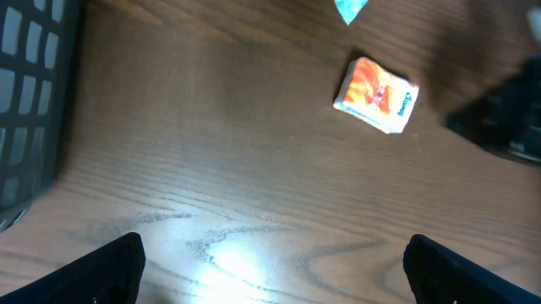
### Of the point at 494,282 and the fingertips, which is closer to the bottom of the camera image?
the point at 494,282

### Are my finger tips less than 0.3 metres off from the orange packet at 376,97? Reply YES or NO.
YES

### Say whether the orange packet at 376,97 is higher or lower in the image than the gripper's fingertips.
higher

